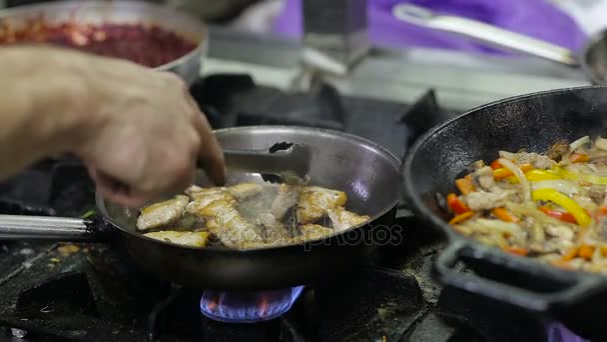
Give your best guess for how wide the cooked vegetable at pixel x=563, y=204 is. 10 millimeters
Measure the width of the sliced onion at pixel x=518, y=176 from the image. 7 millimeters
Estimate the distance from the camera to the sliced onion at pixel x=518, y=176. 1001 millimeters
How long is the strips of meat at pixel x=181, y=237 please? 59 millimeters
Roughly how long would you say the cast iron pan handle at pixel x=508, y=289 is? 111 millimeters
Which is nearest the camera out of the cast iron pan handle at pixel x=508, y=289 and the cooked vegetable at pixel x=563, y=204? The cast iron pan handle
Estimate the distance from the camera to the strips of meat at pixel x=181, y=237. 1034 millimeters
